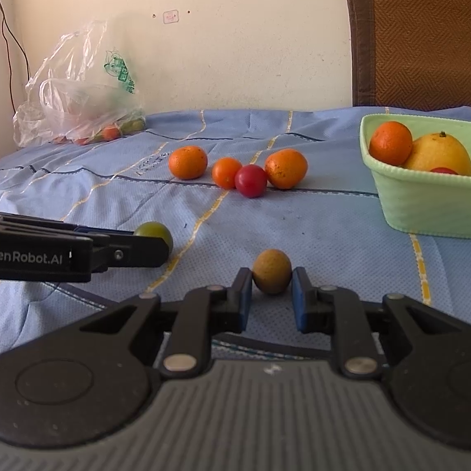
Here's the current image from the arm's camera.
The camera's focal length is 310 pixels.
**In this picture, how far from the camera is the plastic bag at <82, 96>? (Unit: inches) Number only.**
18.0

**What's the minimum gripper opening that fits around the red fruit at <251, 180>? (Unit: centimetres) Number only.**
2.8

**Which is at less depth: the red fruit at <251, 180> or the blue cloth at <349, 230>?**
blue cloth

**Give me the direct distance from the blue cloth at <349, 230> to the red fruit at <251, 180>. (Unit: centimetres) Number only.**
9.3

